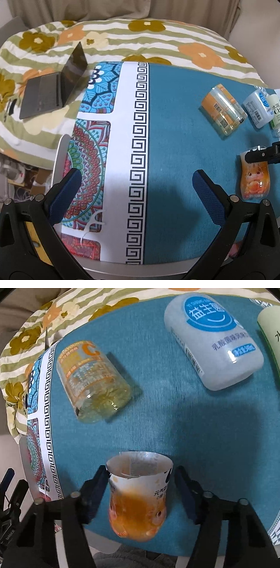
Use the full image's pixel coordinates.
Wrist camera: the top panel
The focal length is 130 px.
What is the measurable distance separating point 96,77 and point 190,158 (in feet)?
0.815

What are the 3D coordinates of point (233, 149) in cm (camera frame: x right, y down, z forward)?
(18.1, 2.1, 21.2)

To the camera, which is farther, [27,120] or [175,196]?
[27,120]

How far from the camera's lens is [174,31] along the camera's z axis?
66.5 centimetres

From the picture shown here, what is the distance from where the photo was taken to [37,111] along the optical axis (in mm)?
416

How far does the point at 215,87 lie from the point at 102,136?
211 millimetres

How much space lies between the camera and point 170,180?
7.57 inches

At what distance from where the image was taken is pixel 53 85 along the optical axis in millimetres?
501

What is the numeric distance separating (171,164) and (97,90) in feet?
0.656

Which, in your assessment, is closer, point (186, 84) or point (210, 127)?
point (210, 127)

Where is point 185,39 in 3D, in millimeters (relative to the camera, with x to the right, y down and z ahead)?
(298, -637, 641)

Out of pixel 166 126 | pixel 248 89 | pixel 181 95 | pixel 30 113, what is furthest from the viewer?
pixel 30 113

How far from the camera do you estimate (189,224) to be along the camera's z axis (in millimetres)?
166

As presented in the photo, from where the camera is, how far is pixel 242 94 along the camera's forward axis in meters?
0.268

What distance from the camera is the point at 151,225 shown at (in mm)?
166

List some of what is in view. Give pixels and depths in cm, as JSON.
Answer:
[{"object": "laptop", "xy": [54, 86], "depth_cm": 50.1}, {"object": "flowered bedding", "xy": [160, 36], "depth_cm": 63.7}]

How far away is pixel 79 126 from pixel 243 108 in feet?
1.206

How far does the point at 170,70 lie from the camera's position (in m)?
0.278
